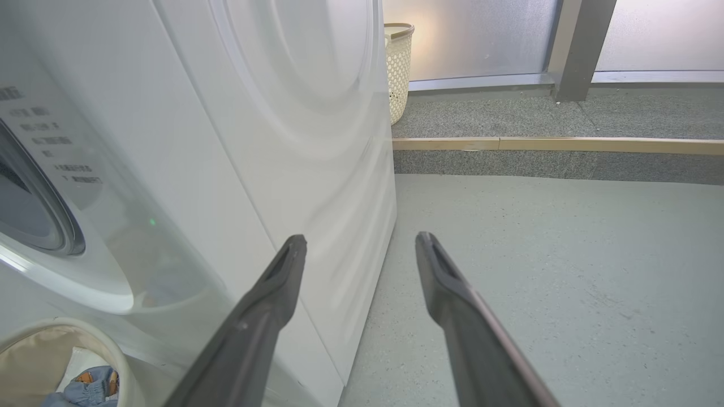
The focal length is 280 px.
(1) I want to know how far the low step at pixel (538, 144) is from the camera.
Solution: Roughly 29.3 in.
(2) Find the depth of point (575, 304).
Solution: Roughly 20.0 in.
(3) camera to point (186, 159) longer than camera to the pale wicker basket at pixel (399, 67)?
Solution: No.
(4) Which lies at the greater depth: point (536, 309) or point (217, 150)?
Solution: Point (536, 309).
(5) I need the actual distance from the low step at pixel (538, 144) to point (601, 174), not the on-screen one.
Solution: Roughly 7.8 in.
